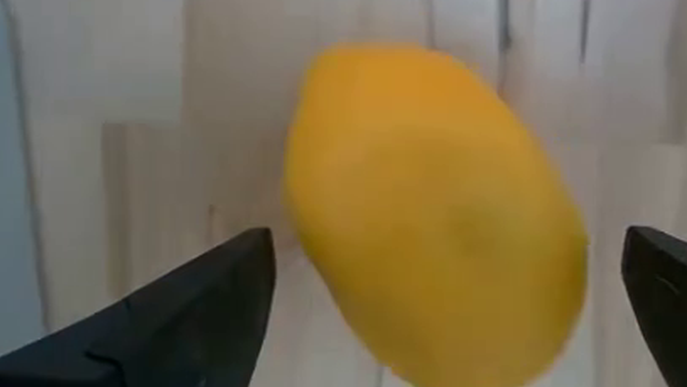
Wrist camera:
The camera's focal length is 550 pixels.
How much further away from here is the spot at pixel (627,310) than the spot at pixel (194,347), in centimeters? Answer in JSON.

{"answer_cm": 7.3}

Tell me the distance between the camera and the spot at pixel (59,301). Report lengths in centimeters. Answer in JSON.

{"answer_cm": 15.7}

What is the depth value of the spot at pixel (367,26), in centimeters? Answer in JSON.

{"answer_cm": 14.0}

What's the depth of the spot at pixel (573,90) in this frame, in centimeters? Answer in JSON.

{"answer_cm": 14.0}

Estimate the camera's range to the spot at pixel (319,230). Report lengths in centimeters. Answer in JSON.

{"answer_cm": 10.2}

